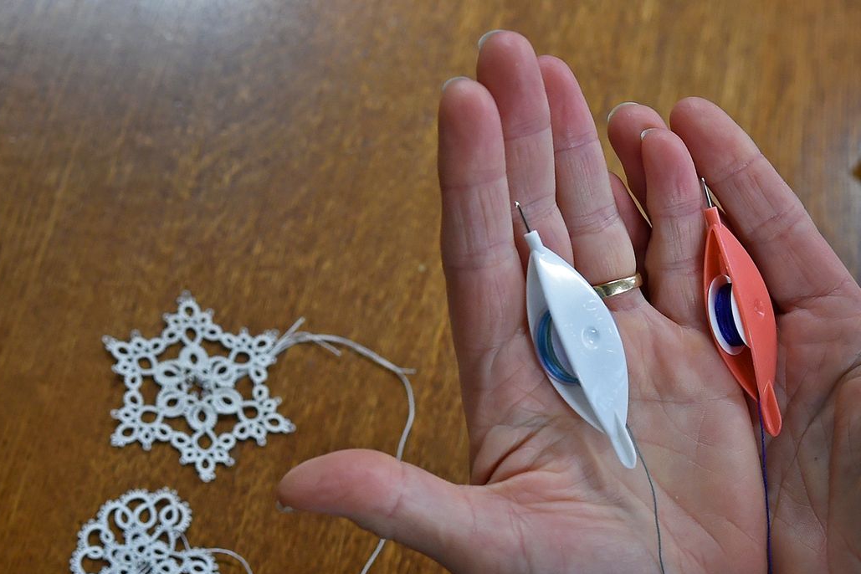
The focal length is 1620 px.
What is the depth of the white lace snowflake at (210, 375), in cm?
42.1
